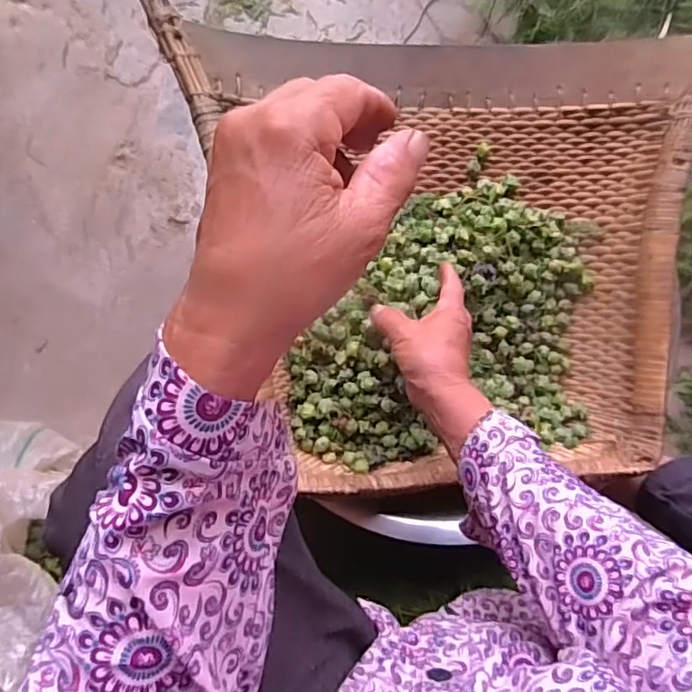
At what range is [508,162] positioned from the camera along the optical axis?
1.907 feet

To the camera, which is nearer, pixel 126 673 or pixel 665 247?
pixel 126 673

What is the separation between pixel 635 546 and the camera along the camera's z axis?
320mm

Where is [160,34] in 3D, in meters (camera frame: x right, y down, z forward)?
(-0.154, -0.259, 0.468)

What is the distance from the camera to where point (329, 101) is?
0.660ft

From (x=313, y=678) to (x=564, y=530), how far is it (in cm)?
17.4

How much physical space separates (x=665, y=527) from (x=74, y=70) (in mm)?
831

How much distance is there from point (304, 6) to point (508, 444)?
0.629 m

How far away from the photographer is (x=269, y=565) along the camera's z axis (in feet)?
0.894

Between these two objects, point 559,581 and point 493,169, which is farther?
point 493,169

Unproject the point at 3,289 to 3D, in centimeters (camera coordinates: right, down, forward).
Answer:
(-41.0, -6.8, 68.8)

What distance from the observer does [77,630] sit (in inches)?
8.78

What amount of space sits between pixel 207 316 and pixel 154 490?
0.223ft

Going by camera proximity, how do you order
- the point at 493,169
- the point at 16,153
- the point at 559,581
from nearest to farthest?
the point at 559,581 < the point at 493,169 < the point at 16,153

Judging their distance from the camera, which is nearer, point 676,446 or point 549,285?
point 549,285

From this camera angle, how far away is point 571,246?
589 mm

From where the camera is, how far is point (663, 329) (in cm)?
51.2

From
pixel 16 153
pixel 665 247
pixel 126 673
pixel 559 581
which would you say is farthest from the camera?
pixel 16 153

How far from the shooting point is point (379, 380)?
54.4 cm

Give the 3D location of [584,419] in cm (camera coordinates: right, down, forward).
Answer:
(25.0, 7.7, 59.2)

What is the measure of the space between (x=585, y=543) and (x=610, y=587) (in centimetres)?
2.5

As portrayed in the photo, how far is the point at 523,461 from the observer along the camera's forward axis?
377mm

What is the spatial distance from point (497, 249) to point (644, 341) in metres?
0.162
